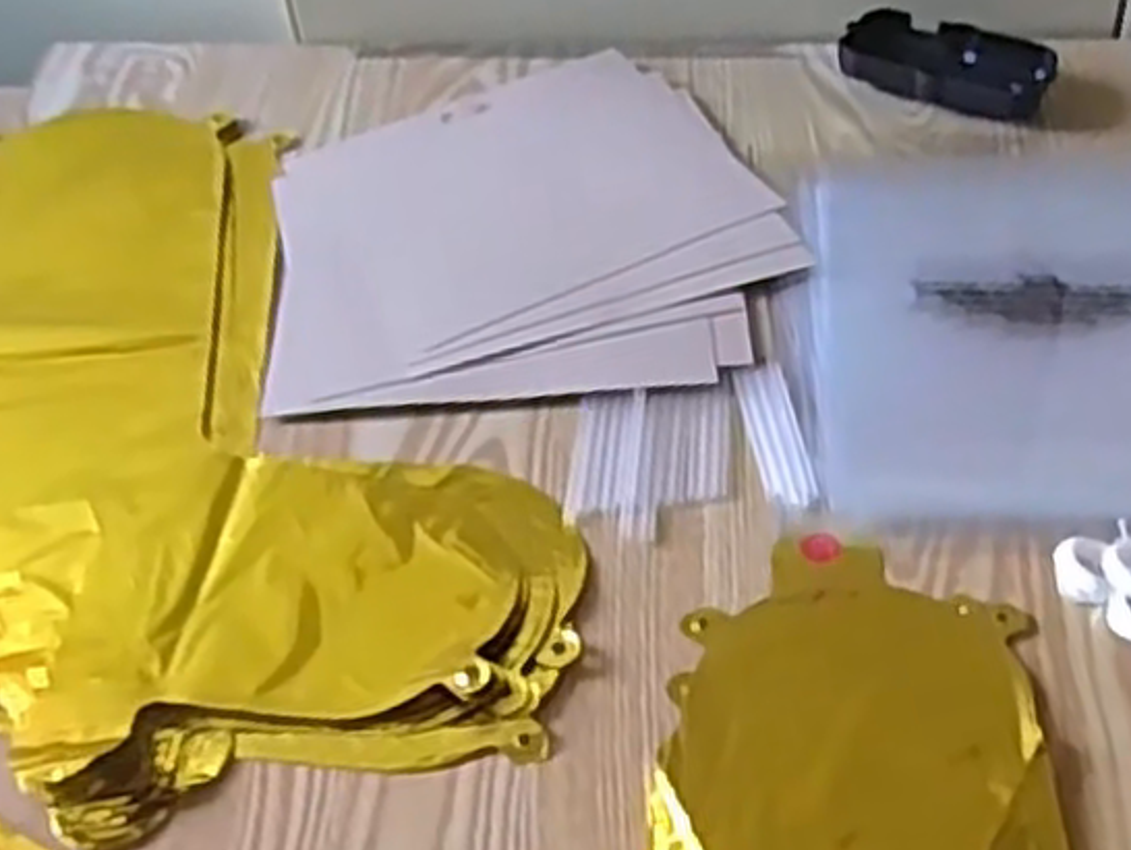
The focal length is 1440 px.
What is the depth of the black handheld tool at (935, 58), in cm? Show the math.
Edges: (841, 36), (1047, 91)
Physical size across the line of sight: about 11.1 cm
Apparent size = sqrt((1047 - 841)^2 + (91 - 36)^2) = 213 px
Distance from the camera = focal length * physical size / apparent size = 1440 * 11.1 / 213 = 75.0 cm
